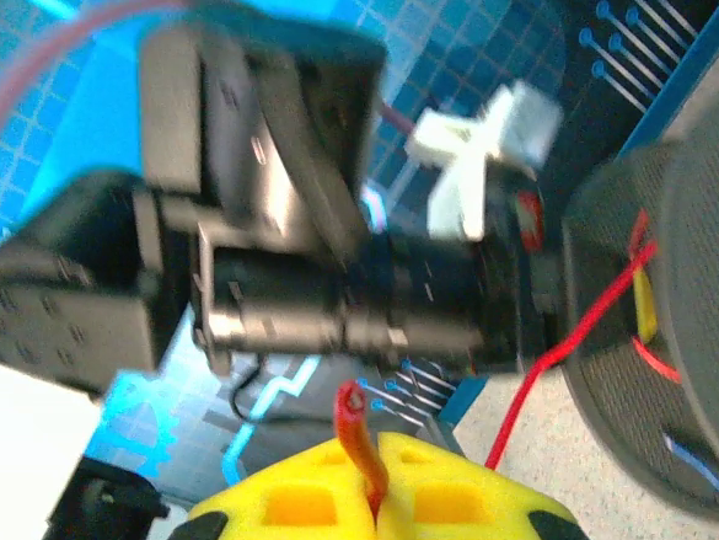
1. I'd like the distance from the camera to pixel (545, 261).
From the lens, pixel (545, 261) is about 17.6 centimetres away.
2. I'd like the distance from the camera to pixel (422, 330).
From the lens, pixel (422, 330) is about 18.3 centimetres away.
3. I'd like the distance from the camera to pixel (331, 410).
From the lens, pixel (331, 410) is about 68.9 centimetres away.
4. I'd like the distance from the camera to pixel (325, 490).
From the lens, pixel (325, 490) is about 7.1 centimetres away.
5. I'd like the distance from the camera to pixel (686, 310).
From the lens, pixel (686, 310) is about 16.2 centimetres away.
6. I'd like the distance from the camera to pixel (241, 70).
From the lens, pixel (241, 70) is about 13.3 centimetres away.
